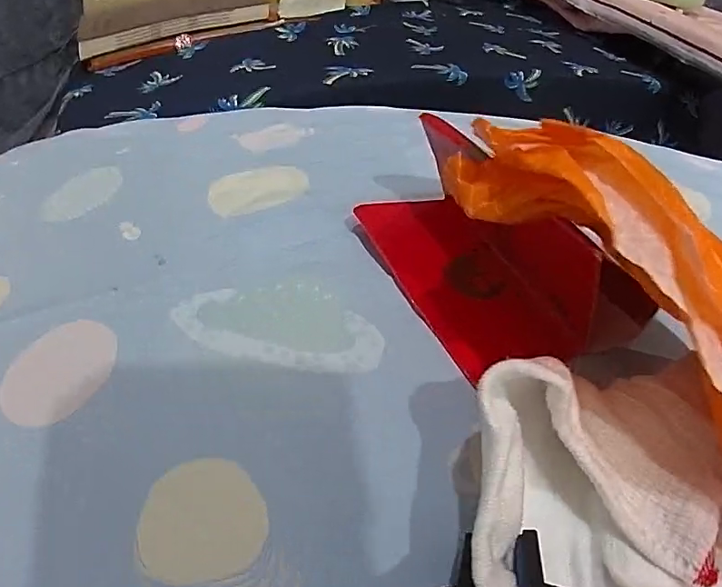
distance the surface at (344, 491) and the orange bag @ (681, 296) 9.0 cm.
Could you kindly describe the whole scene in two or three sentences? A light blue surface printed with pale spots and a ringed planet shape fills most of the view, with a red folded object, some thin orange material and a white cloth gathered towards the right. Behind it is dark fabric with a palm tree pattern, with a stack of what look like books or papers at the upper left. Dark gripper tips can be seen at the bottom edge, by the white cloth.
Could you work out the distance between the surface at (214, 333) and the surface at (402, 156)? 13.8 cm.
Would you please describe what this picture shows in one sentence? The picture shows a red folded object, a crinkled orange item and a white cloth on a light blue surface with a pale printed pattern.
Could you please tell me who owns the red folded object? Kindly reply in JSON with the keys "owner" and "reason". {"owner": null, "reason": "I'm sorry, but the photo can't show who owns it."}
